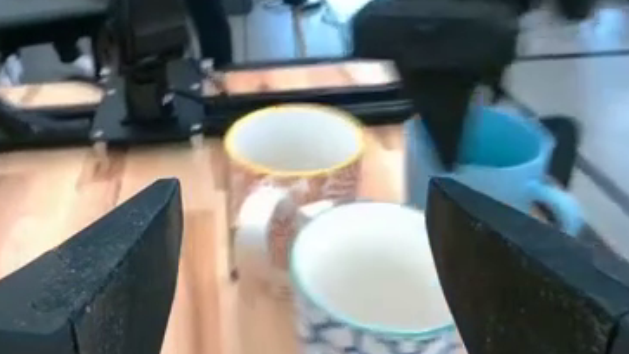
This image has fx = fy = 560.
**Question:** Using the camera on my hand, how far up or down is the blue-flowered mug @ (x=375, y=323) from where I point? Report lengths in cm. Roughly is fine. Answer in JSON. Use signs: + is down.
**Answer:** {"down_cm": 11}

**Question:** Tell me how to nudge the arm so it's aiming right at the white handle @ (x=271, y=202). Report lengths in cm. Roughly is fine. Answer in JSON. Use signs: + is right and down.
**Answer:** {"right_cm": 0, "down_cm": 10}

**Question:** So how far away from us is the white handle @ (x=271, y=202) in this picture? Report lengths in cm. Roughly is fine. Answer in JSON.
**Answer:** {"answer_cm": 30}

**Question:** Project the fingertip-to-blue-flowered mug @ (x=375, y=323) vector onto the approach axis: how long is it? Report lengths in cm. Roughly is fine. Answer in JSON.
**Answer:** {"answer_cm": 8}

